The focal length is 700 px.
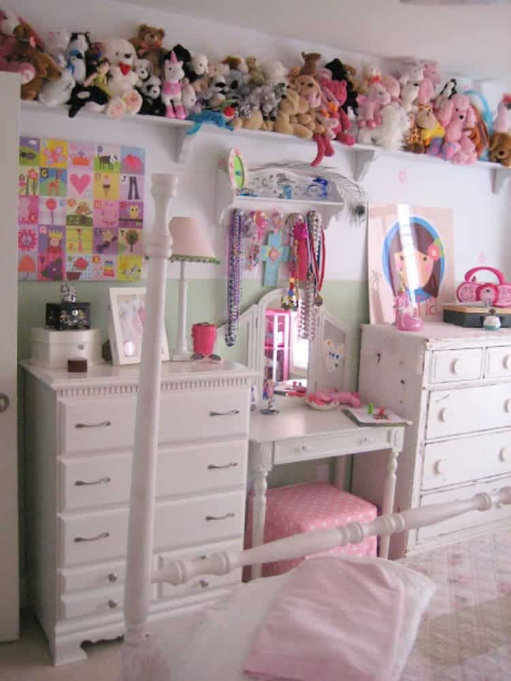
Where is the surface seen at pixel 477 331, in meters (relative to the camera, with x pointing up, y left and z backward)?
(0.05, -1.09, -3.43)

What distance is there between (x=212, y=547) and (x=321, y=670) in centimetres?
141

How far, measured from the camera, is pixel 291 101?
296 centimetres

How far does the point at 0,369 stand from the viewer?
7.84 ft

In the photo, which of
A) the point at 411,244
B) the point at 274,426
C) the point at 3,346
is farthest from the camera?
the point at 411,244

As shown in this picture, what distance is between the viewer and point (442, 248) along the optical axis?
146 inches

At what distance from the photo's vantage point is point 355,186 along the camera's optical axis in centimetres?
334

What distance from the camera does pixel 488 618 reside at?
168 centimetres

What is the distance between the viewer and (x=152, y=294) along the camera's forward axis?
4.94ft

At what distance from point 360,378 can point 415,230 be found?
811mm

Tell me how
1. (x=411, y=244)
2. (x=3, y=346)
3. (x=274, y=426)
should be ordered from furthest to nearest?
(x=411, y=244), (x=274, y=426), (x=3, y=346)

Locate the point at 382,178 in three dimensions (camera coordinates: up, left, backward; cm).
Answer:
(80, -62, -344)

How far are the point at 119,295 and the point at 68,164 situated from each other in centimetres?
53

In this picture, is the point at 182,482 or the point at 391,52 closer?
the point at 182,482

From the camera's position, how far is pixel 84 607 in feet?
7.98

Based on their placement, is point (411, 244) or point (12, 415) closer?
point (12, 415)

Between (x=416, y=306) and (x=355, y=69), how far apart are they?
1.21 m

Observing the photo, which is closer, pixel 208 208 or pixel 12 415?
pixel 12 415

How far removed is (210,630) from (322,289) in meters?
2.14

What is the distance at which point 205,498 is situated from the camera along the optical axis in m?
2.61

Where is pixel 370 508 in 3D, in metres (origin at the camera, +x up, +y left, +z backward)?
(-0.73, -0.50, -3.06)

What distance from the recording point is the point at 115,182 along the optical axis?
276 centimetres

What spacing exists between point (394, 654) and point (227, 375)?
137cm
